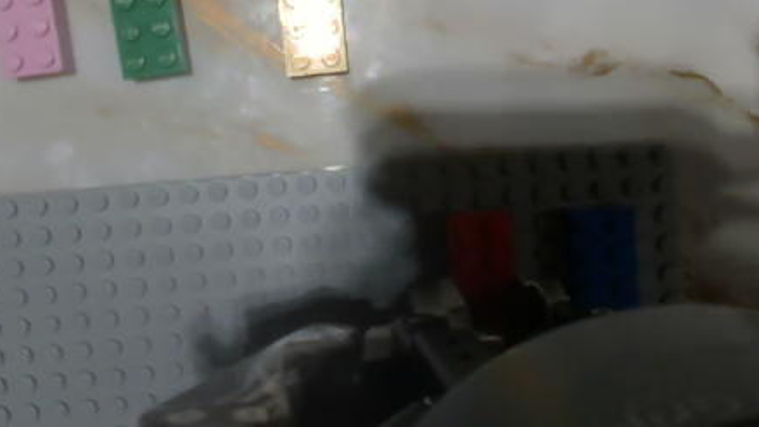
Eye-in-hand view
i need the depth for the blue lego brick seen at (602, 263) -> ~20.4 centimeters
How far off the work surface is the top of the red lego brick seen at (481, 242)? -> ~1.9 centimeters
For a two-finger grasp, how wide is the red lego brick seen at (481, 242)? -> ~1.6 centimeters
